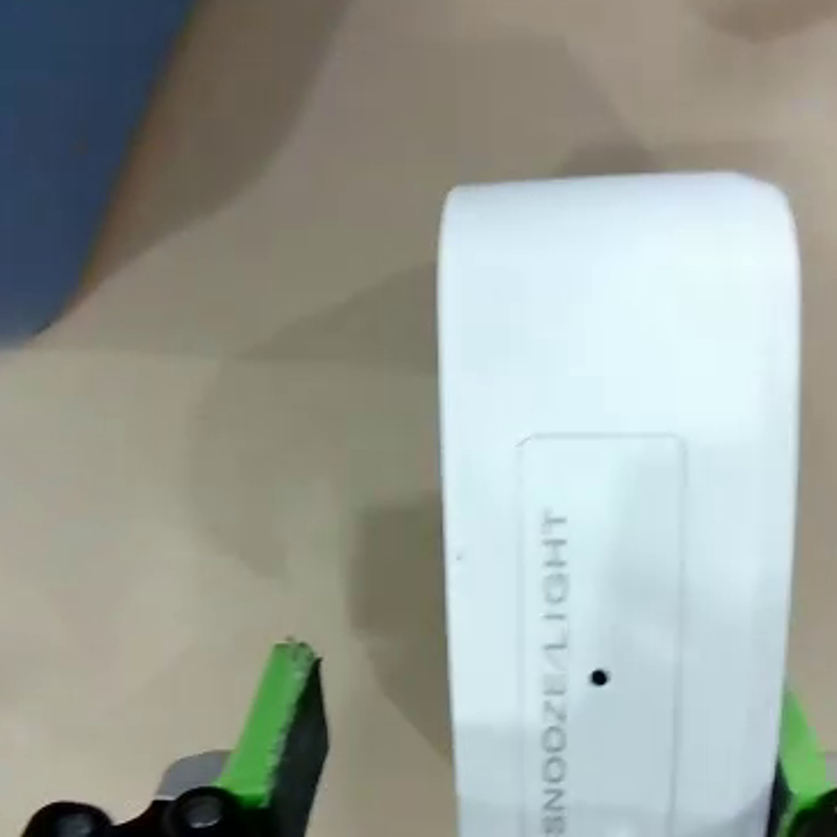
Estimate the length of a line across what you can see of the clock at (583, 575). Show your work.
Actual size: about 4.6 cm
Edge pixels: (446, 575), (792, 575)
Apparent size = 792 - 446 = 346 px
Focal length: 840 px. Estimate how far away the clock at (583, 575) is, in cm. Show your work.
Distance from the camera = focal length * actual size / apparent size = 840 * 4.6 / 346 = 11.2 cm
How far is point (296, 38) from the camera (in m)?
0.164
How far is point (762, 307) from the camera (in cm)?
10.3
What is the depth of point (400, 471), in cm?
17.7
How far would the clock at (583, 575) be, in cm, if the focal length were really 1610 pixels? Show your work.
Distance from the camera = focal length * actual size / apparent size = 1610 * 4.6 / 346 = 21.4 cm
